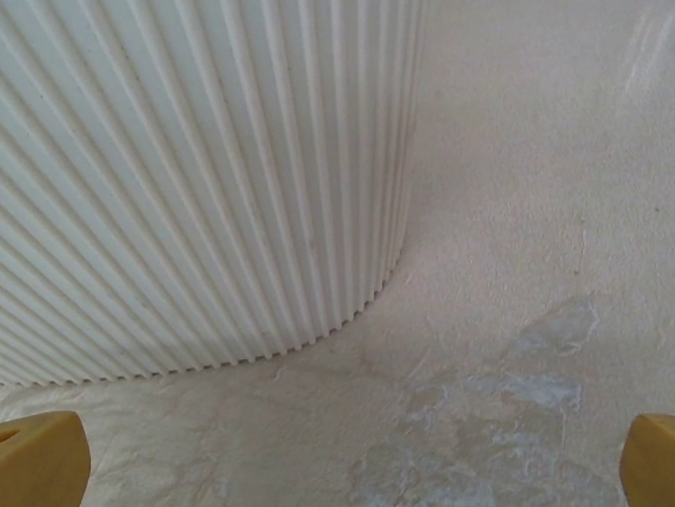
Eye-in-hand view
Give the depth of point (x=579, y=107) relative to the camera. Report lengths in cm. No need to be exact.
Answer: I'd estimate 21cm.
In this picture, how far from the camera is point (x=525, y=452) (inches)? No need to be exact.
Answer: About 6in.
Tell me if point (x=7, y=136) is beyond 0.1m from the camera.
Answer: No.
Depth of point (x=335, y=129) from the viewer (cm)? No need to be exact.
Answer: It's about 10cm away.
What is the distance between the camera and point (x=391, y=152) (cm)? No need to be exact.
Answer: It's roughly 12cm from the lens.
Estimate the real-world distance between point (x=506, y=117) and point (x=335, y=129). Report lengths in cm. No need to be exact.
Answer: It's about 14cm.
